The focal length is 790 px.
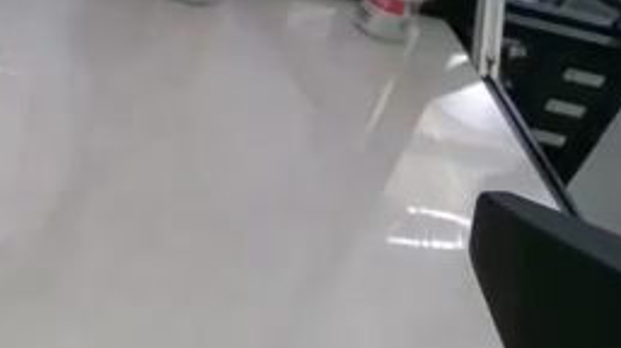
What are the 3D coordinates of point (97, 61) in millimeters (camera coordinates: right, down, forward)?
(-173, -91, 618)

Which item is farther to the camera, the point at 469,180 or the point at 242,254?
the point at 469,180

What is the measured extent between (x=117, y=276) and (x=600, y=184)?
90.74 inches

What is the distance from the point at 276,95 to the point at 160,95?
113mm

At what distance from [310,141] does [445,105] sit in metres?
0.20

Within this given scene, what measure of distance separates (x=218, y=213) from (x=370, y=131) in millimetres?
210

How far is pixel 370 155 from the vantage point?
2.179 feet

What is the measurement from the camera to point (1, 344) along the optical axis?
0.38 meters

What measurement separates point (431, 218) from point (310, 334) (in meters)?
0.18

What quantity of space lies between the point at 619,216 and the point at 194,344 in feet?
7.21

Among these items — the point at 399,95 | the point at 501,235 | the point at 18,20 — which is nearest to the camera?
the point at 501,235

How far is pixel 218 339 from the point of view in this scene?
1.449ft

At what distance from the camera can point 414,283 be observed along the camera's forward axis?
1.809ft

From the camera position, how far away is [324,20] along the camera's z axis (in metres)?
0.85

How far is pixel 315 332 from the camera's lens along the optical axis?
0.48 metres

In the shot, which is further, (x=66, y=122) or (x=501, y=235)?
(x=66, y=122)

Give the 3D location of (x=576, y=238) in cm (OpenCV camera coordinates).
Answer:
(2.9, 0.7, 9.8)

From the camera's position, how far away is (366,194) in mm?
615

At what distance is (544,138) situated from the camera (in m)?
1.15

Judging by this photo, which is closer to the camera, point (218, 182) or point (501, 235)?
point (501, 235)

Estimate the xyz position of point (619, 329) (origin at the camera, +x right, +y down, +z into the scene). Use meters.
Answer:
(0.030, 0.015, 0.090)

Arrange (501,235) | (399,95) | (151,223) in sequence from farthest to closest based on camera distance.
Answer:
(399,95) > (151,223) > (501,235)

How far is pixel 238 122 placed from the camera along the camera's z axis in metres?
0.63
